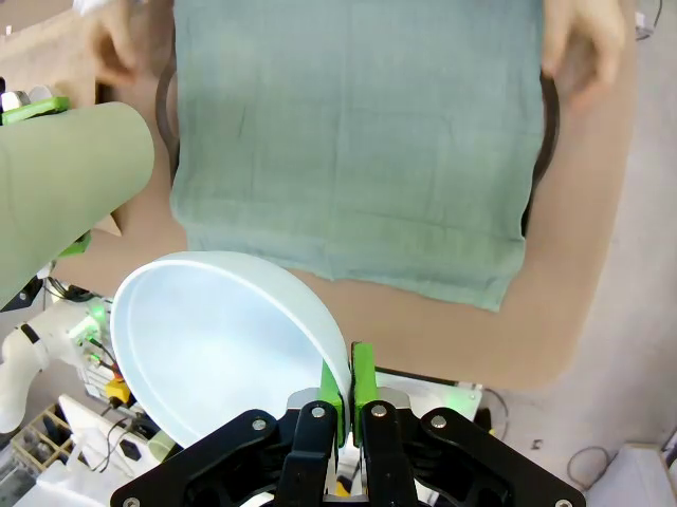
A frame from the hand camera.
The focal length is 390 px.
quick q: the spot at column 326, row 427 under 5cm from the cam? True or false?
false
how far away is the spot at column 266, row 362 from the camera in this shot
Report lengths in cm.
17.6
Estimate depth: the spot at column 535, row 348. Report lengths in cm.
39.4
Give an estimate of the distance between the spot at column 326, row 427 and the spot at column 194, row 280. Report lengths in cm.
9.4
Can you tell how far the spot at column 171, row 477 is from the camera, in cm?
7.9
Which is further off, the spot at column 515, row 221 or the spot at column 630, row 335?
spot at column 630, row 335
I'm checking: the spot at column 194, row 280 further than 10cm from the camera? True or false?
true
